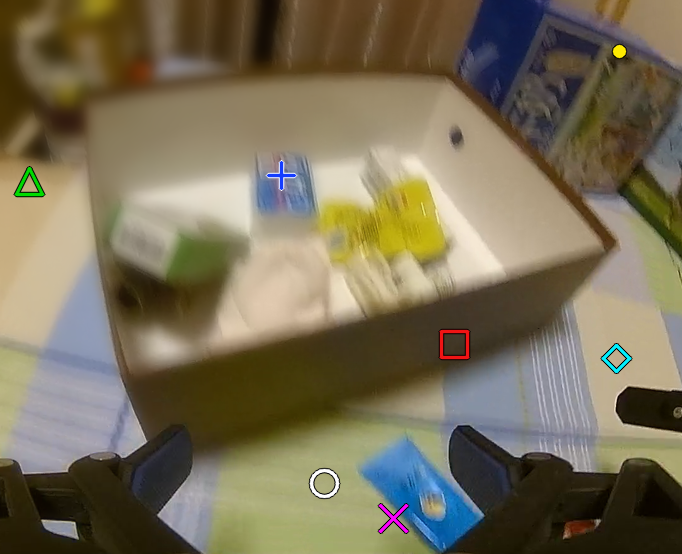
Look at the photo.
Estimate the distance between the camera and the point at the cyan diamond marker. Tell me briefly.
It's roughly 394 millimeters from the lens.
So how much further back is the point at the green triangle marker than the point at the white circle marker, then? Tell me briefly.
Estimated 480 millimeters.
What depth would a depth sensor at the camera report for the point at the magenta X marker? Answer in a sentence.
The camera is 264 millimeters from the point at the magenta X marker.
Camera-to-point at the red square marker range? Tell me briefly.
I'd estimate 304 millimeters.
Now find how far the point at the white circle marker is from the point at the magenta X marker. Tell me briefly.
Just about 50 millimeters.
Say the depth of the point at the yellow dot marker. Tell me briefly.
Depth: 379 millimeters.
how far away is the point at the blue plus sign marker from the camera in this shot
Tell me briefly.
The depth is 395 millimeters.
